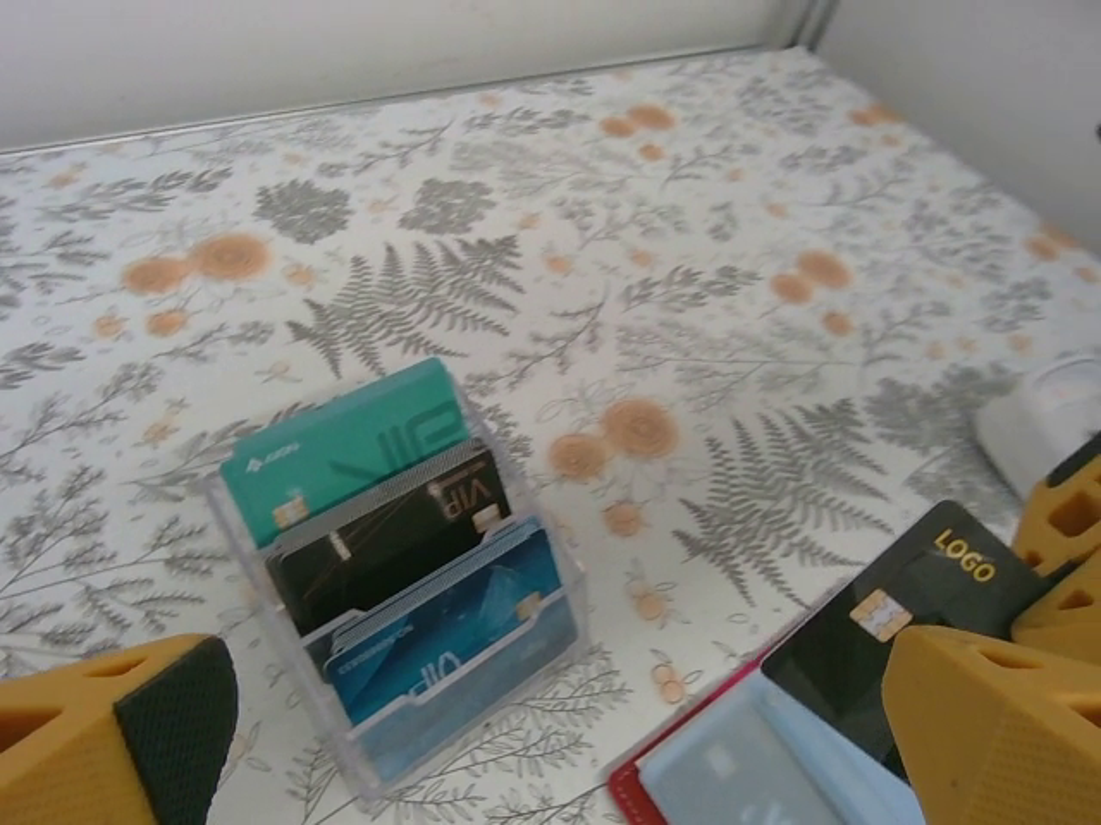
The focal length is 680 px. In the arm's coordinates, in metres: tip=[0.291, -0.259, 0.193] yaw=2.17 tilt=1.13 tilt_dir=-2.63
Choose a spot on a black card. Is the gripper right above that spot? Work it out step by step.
Black card: pixel (947, 574)
Spot straight below the gripper: below the picture
Offset right in the picture ≈ 0.085 m
Offset up in the picture ≈ 0.029 m
Picture right, in the arm's axes = (cos(yaw), sin(yaw)) = (cos(2.17), sin(2.17)) = (-0.564, 0.826)
Picture up, in the arm's axes = (-sin(yaw), cos(yaw)) = (-0.826, -0.564)
Move = offset right * picture right + offset up * picture up = 0.085 * (-0.564, 0.826) + 0.029 * (-0.826, -0.564) = (-0.072, 0.054) m
Target = tip + move = (0.291, -0.259) + (-0.072, 0.054) = (0.219, -0.205) m
Length of the move = sqrt((-0.072)^2 + 0.054^2) = 0.090 m
Lined up (within 0.02 m)? 0.090 >= 0.02, so no
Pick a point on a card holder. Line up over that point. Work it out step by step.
Card holder: pixel (396, 678)
Spot straight below the gripper: below the picture
Offset right in the picture ≈ -0.029 m
Offset up in the picture ≈ 0.043 m
Picture right, in the arm's axes = (cos(yaw), sin(yaw)) = (cos(2.17), sin(2.17)) = (-0.564, 0.826)
Picture up, in the arm's axes = (-sin(yaw), cos(yaw)) = (-0.826, -0.564)
Move = offset right * picture right + offset up * picture up = -0.029 * (-0.564, 0.826) + 0.043 * (-0.826, -0.564) = (-0.019, -0.048) m
Target = tip + move = (0.291, -0.259) + (-0.019, -0.048) = (0.272, -0.307) m
Length of the move = sqrt((-0.019)^2 + (-0.048)^2) = 0.052 m
Lined up already (within 0.02 m)? 0.052 >= 0.02, so no
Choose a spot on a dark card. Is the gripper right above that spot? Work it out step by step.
Dark card: pixel (410, 525)
Spot straight below the gripper: below the picture
Offset right in the picture ≈ -0.030 m
Offset up in the picture ≈ 0.092 m
Picture right, in the arm's axes = (cos(yaw), sin(yaw)) = (cos(2.17), sin(2.17)) = (-0.564, 0.826)
Picture up, in the arm's axes = (-sin(yaw), cos(yaw)) = (-0.826, -0.564)
Move = offset right * picture right + offset up * picture up = -0.030 * (-0.564, 0.826) + 0.092 * (-0.826, -0.564) = (-0.059, -0.077) m
Target = tip + move = (0.291, -0.259) + (-0.059, -0.077) = (0.232, -0.336) m
Length of the move = sqrt((-0.059)^2 + (-0.077)^2) = 0.097 m
Lined up (within 0.02 m)? 0.097 >= 0.02, so no
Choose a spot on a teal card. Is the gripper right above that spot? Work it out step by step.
Teal card: pixel (307, 463)
Spot straight below the gripper: below the picture
Offset right in the picture ≈ -0.069 m
Offset up in the picture ≈ 0.109 m
Picture right, in the arm's axes = (cos(yaw), sin(yaw)) = (cos(2.17), sin(2.17)) = (-0.564, 0.826)
Picture up, in the arm's axes = (-sin(yaw), cos(yaw)) = (-0.826, -0.564)
Move = offset right * picture right + offset up * picture up = -0.069 * (-0.564, 0.826) + 0.109 * (-0.826, -0.564) = (-0.051, -0.118) m
Target = tip + move = (0.291, -0.259) + (-0.051, -0.118) = (0.240, -0.377) m
Length of the move = sqrt((-0.051)^2 + (-0.118)^2) = 0.129 m
Lined up (within 0.02 m)? 0.129 >= 0.02, so no
